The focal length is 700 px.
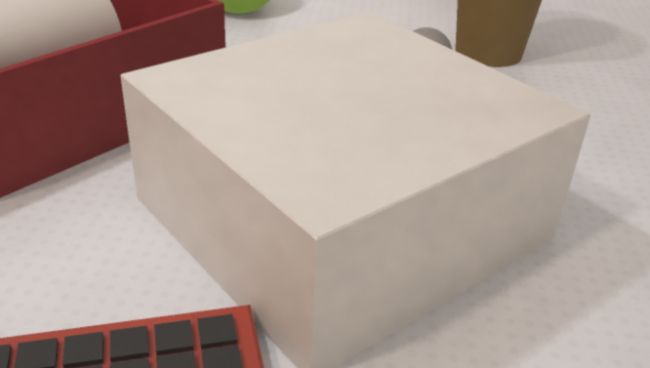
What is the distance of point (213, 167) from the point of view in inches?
12.41

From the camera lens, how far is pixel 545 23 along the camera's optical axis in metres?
0.684

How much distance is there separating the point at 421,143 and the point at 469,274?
7.8 centimetres

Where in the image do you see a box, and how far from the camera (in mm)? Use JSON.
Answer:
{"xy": [347, 176], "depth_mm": 298}

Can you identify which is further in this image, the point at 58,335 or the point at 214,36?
the point at 214,36

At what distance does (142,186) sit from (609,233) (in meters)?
0.273

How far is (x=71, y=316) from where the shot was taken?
1.097ft

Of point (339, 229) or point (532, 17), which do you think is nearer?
point (339, 229)

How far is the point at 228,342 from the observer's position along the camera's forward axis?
0.998 feet

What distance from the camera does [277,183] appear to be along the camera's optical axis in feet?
0.958

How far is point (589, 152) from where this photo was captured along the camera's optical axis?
19.05 inches

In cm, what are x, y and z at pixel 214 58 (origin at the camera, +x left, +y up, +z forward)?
(6.2, 7.1, 39.2)

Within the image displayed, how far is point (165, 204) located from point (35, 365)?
11.8 cm

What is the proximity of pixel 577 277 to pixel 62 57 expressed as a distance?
1.030 feet

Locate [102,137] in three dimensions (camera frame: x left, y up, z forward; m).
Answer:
(0.143, 0.030, 0.450)

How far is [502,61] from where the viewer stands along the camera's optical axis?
1.941 feet

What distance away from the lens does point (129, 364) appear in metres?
0.290

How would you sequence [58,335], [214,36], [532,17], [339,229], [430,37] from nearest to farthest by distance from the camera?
1. [339,229]
2. [58,335]
3. [214,36]
4. [430,37]
5. [532,17]

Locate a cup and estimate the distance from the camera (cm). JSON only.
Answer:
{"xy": [17, 28], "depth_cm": 45.3}
